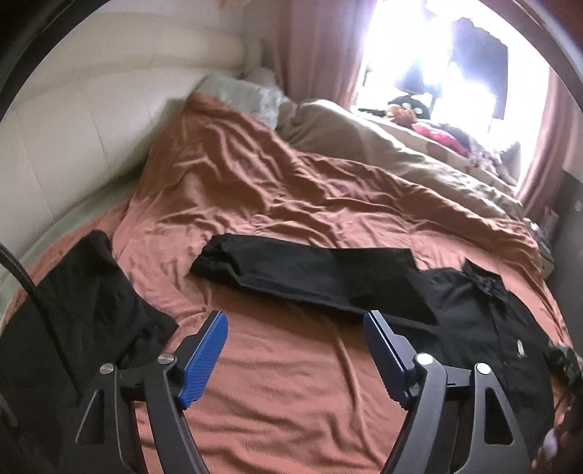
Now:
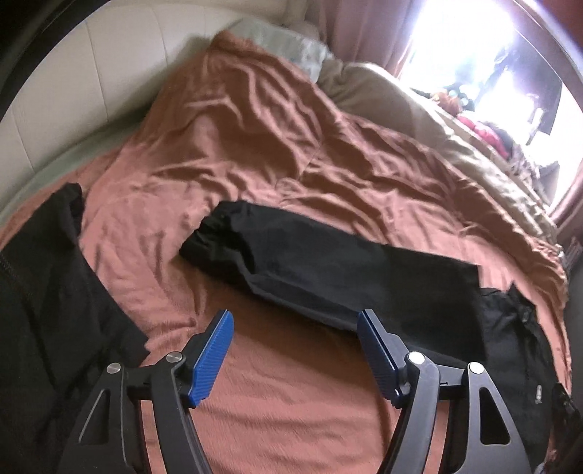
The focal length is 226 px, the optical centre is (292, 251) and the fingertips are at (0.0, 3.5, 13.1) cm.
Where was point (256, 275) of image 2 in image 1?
[242, 276]
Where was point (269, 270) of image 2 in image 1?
[250, 273]
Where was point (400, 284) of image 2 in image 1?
[345, 272]
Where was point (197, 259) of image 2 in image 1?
[203, 272]
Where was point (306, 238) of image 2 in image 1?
[273, 251]
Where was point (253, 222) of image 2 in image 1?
[236, 245]
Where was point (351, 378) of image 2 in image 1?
[315, 335]
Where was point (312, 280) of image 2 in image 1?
[279, 276]
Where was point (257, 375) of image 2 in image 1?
[248, 335]
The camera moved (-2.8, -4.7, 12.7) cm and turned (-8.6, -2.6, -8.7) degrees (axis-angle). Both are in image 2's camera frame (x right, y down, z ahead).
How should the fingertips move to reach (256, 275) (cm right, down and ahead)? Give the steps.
Match in image 1: (242, 276)
Lens distortion: small
With the camera's turn undone = (242, 276) rotated by (8.6, 2.6, 8.7) degrees = (252, 235)
Disparity in y = 235 - 275 = -40 px
Pixels from centre = 235 - 251 = -16 px
Depth = (focal length * move down - pixels from centre * move ahead) / disparity = (226 * (-4.7) - (-16) * 12.7) / (-40) = (-1062.2 - (-203.2)) / (-40) = -859 / (-40) = 21.5 cm
Right of the camera = (x - centre x) * depth / focal length = (256 - 292) * 21.5 / 226 = -3.4 cm
Down from the camera = (y - centre y) * depth / focal length = (275 - 251) * 21.5 / 226 = 2.3 cm
Offset = (right, down, depth) - fingertips = (-3.4, 2.3, 21.5) - (0.0, 3.5, 13.1) = (-3.4, -1.2, 8.4) cm
Between the fingers? no
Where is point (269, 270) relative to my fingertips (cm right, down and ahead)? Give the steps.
Match in image 1: (250, 273)
Lens distortion: small
With the camera's turn undone = (250, 273) rotated by (8.6, 2.6, 8.7) degrees = (260, 233)
Disparity in y = 233 - 270 = -37 px
Pixels from centre = 233 - 251 = -18 px
Depth = (focal length * move down - pixels from centre * move ahead) / disparity = (226 * (-4.7) - (-18) * 12.7) / (-37) = (-1062.2 - (-228.6)) / (-37) = -833.6 / (-37) = 22.5 cm
Right of the camera = (x - centre x) * depth / focal length = (269 - 292) * 22.5 / 226 = -2.3 cm
Down from the camera = (y - centre y) * depth / focal length = (270 - 251) * 22.5 / 226 = 1.9 cm
Offset = (right, down, depth) - fingertips = (-2.3, 1.9, 22.5) - (0.0, 3.5, 13.1) = (-2.3, -1.6, 9.4) cm
Between the fingers? no
